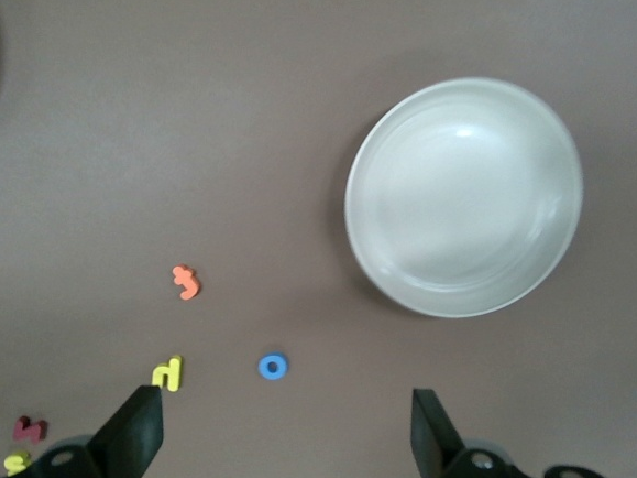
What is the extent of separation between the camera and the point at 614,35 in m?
0.355

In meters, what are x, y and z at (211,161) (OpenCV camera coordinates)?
(-0.091, -0.066, 0.365)

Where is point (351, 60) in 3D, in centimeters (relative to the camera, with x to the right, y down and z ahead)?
(2.7, -14.8, 35.2)

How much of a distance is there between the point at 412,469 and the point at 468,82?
14.58 inches

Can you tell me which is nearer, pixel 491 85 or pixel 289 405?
pixel 491 85

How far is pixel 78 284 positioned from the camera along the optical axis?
1.253 feet

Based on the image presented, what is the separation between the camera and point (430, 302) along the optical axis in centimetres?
37.6

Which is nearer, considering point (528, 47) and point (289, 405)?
point (528, 47)

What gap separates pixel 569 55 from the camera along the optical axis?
0.357m

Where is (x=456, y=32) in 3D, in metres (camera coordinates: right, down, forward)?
(0.114, -0.170, 0.350)

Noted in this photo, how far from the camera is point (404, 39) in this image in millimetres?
350

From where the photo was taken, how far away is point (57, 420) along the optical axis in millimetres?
407

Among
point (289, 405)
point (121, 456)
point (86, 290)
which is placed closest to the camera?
point (121, 456)

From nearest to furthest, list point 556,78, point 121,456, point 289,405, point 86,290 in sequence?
point 121,456 < point 556,78 < point 86,290 < point 289,405

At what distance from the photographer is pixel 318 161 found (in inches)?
14.43

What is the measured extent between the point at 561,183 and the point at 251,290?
0.932 ft

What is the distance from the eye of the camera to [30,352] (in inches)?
15.47

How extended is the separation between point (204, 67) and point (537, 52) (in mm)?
278

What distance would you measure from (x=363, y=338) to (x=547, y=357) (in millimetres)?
180

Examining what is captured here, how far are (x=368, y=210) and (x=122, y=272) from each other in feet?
0.740

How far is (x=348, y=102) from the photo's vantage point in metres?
0.358

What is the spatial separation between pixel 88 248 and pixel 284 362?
20.4 centimetres
